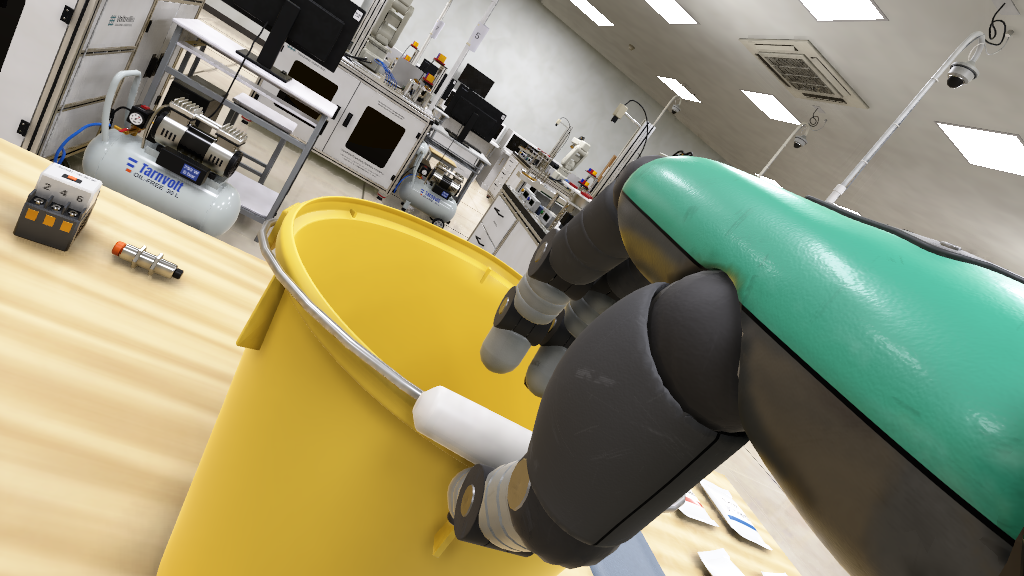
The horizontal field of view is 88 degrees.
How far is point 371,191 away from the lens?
185.96 inches

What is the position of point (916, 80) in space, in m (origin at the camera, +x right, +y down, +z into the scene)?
(2.812, -1.442, 3.682)

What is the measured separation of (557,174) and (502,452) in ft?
26.09

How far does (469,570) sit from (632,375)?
191 mm

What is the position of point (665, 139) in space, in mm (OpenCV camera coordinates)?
(2936, -2840, 10130)

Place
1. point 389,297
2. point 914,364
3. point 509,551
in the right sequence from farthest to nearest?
point 389,297
point 509,551
point 914,364

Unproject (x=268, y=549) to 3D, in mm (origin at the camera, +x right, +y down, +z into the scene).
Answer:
(-118, 126, 256)

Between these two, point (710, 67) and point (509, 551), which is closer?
point (509, 551)

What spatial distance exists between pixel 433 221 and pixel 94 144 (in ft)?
9.82

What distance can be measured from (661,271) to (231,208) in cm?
242.5

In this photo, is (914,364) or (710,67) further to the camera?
(710,67)

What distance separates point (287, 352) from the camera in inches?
9.56

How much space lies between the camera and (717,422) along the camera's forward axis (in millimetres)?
94

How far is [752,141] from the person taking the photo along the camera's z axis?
7.98 meters

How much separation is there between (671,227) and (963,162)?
18.544ft

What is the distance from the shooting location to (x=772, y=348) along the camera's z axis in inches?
3.15

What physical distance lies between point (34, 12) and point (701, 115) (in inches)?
333.65

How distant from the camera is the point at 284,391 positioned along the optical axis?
243mm

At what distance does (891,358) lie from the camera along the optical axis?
66 millimetres

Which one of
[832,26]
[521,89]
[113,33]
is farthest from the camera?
[521,89]

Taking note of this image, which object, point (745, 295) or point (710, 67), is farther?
point (710, 67)

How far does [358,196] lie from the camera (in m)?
4.36

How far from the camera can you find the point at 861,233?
0.09 metres
